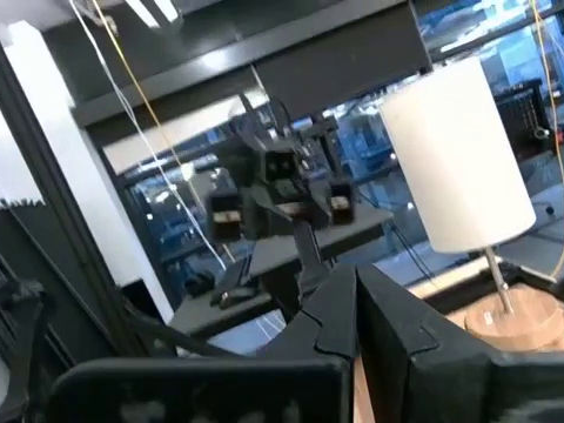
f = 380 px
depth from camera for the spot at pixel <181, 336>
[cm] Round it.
74cm

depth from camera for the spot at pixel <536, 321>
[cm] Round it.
53cm

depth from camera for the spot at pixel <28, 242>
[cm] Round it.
292cm

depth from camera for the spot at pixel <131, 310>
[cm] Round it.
73cm

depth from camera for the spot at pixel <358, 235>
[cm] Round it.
113cm

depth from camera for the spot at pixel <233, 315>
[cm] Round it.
114cm

